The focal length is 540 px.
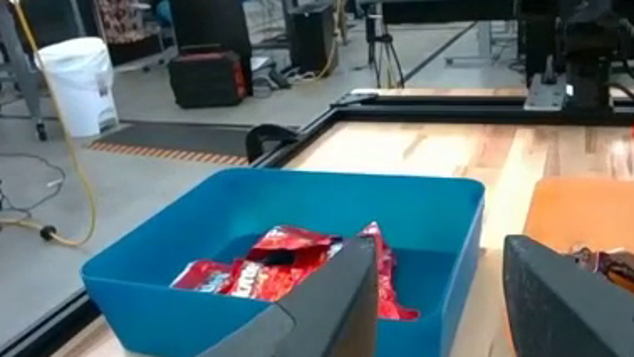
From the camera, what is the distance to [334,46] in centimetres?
501.1

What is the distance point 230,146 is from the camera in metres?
3.595

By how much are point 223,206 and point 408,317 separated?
23.2cm

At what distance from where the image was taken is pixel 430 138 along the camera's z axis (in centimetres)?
72.0

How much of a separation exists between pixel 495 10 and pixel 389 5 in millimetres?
230

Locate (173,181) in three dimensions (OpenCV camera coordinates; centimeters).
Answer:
(-78.7, 1.6, 318.0)

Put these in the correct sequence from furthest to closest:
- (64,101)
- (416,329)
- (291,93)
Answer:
(291,93) → (64,101) → (416,329)

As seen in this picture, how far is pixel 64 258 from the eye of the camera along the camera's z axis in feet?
8.276

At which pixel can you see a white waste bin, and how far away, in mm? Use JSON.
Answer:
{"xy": [74, 86], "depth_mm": 4091}

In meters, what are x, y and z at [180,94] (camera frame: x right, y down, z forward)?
(-1.082, -0.680, 4.554)

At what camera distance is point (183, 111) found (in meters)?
4.528

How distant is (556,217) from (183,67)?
431.3 centimetres

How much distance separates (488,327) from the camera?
0.368 metres

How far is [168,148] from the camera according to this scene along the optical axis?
373.6 centimetres

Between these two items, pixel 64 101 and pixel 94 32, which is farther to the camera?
pixel 94 32

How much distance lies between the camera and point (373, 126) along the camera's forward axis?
31.25 inches

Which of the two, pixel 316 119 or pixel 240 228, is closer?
pixel 240 228

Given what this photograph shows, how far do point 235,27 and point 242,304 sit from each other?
4.423 m
